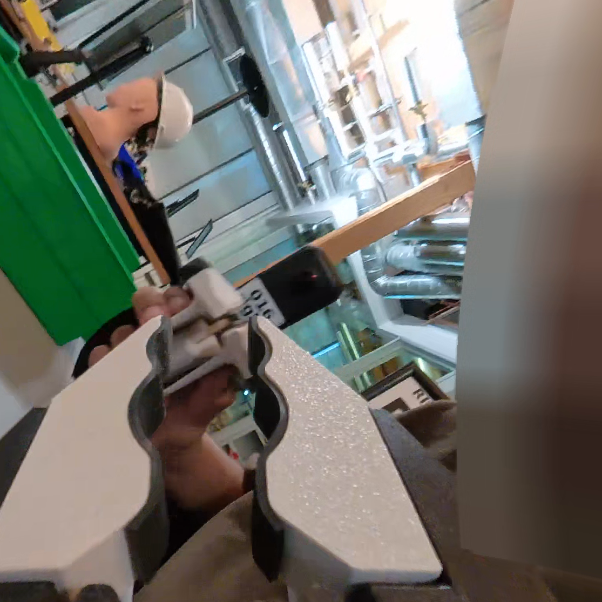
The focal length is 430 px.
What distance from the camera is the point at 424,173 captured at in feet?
12.94

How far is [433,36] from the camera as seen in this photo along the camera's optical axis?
2.74m

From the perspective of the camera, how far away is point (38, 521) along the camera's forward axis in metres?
0.06

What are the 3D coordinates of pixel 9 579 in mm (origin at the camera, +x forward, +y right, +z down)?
(50, -41, 40)

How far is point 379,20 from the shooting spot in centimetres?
402.7

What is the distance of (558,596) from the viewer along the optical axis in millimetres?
237

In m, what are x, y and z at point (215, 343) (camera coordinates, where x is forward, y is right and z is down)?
(0.211, -0.044, 0.022)

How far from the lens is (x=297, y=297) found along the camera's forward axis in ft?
1.07

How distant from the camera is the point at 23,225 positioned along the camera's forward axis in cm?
36.1

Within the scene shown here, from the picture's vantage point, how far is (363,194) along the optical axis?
4282 mm

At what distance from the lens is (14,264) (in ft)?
1.21
